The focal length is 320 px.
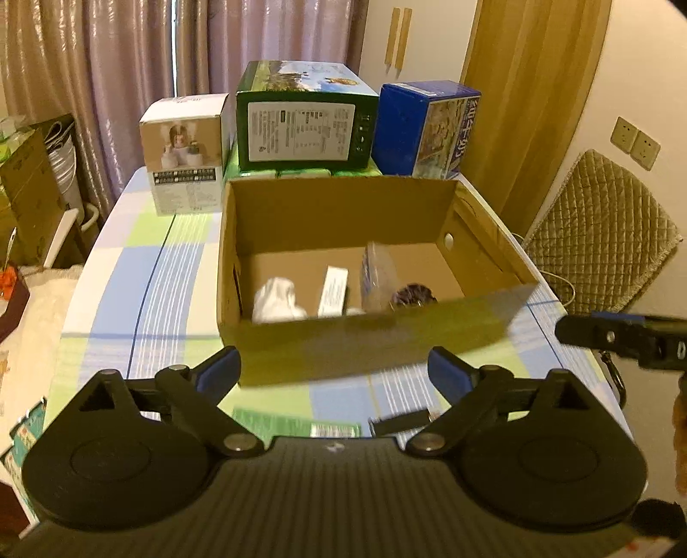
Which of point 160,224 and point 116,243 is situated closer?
point 116,243

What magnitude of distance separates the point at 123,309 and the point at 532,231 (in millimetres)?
1179

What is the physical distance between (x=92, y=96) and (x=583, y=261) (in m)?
2.00

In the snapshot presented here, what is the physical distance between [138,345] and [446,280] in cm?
45.0

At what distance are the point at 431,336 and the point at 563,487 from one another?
0.29 m

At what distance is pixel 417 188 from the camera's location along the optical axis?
43.8 centimetres

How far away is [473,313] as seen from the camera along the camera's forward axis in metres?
0.31

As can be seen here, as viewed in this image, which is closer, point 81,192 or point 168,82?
point 168,82

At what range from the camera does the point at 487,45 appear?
1.775 ft

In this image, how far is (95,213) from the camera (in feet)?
4.19

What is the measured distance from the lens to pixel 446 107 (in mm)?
489

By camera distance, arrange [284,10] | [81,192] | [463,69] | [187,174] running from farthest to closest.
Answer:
[81,192], [284,10], [463,69], [187,174]

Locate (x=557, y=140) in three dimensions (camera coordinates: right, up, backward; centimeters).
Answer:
(70.4, 41.9, -77.0)

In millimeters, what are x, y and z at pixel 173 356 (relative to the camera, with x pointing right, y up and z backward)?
(-192, -100, -339)

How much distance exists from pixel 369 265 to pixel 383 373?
5.35 inches

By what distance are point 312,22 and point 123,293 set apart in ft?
4.38

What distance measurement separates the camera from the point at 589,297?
714 mm

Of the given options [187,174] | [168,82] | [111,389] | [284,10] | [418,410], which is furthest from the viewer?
[168,82]

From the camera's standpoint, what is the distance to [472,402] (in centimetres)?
7.4

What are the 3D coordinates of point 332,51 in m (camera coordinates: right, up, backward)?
(-0.008, 0.982, -1.180)

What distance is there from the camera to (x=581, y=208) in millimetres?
735

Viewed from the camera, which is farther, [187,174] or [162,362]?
[187,174]

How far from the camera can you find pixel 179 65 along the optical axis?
3.366 feet
